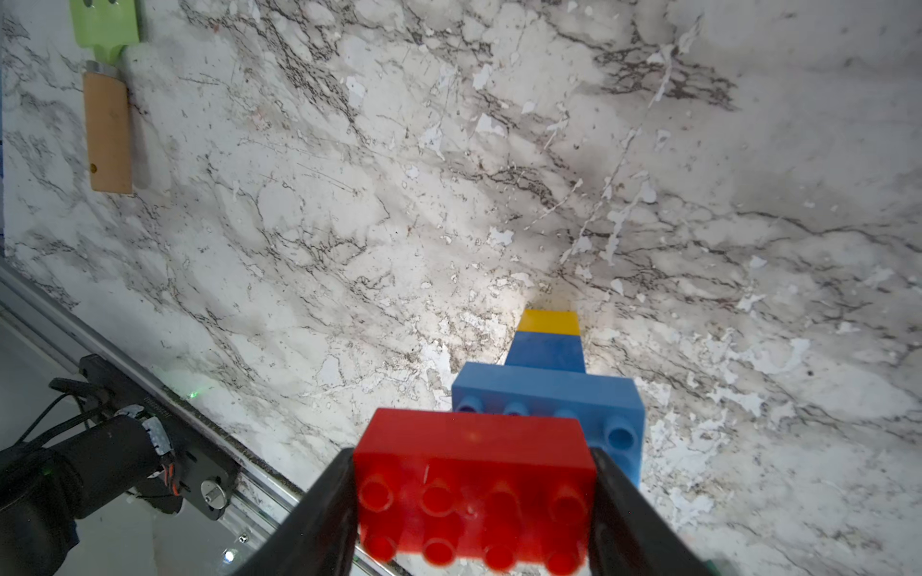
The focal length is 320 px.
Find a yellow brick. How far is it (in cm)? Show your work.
Position in the image: (549, 321)
Opposite edges: (520, 319), (579, 324)
Size in pixels = √((579 - 520)² + (324 - 319)²) = 59 px
True size ≈ 3.2 cm
Depth = focal length · true size / size in pixels = 320 · 3.2 / 59 = 17.4 cm
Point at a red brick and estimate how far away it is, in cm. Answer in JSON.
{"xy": [474, 459], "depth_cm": 7.4}
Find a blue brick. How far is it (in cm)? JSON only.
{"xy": [546, 351], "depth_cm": 15.3}
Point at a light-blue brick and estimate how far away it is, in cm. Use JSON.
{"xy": [614, 399], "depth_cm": 11.1}
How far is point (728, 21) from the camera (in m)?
0.15
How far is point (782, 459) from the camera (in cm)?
17.8
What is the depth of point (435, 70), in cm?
18.8
